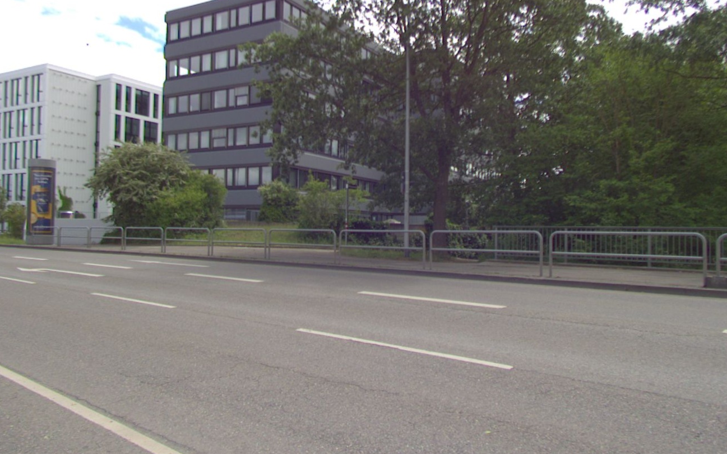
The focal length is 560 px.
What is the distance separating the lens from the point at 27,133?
199ft

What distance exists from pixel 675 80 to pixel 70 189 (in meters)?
60.3

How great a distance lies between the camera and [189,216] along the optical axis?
28459 mm

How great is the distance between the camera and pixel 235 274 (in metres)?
15.1

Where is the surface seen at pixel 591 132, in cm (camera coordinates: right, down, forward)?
(753, -304, 1868)

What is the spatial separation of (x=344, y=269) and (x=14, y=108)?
6219 cm

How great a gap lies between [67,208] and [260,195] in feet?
97.0

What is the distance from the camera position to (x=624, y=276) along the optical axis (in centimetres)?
1275

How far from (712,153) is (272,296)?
48.6 feet

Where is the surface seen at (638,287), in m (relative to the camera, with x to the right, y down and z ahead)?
(5.32, 1.13, 11.02)

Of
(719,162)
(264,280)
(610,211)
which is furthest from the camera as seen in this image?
(719,162)

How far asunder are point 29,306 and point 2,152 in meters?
65.2

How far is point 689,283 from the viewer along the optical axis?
11277mm

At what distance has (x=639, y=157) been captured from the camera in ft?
61.6

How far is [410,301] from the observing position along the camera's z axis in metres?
9.89

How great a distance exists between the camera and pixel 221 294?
35.7 feet

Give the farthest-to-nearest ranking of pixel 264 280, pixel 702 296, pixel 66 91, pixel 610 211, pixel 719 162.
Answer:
pixel 66 91 → pixel 719 162 → pixel 610 211 → pixel 264 280 → pixel 702 296

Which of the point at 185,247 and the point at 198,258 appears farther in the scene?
the point at 185,247

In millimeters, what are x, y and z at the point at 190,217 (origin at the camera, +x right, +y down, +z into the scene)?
(-8939, -449, 28514)

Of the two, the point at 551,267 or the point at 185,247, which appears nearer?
the point at 551,267

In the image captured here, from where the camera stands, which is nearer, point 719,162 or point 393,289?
point 393,289

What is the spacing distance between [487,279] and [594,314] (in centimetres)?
447

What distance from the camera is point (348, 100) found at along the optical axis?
2078cm
